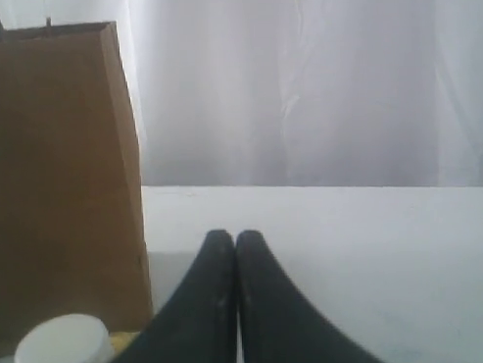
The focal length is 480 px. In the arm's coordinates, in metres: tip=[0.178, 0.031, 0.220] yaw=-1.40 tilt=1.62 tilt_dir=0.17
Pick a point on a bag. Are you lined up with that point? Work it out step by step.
Bag: pixel (22, 179)
Where the gripper would land, going straight down: below the image
Offset right in the image ≈ -0.165 m
Offset up in the image ≈ 0.262 m
Image right, in the arm's axes = (cos(yaw), sin(yaw)) = (cos(-1.40), sin(-1.40)) = (0.170, -0.985)
Image up, in the arm's axes = (-sin(yaw), cos(yaw)) = (0.985, 0.170)
Move = offset right × image right + offset up × image up = -0.165 × (0.170, -0.985) + 0.262 × (0.985, 0.170) = (0.230, 0.207) m
New position = tip + move = (0.178, 0.031) + (0.230, 0.207) = (0.408, 0.238) m
Length of the move = √(0.230² + 0.207²) = 0.309 m
Lined up (within 0.02 m)? 0.309 ≥ 0.02, so no
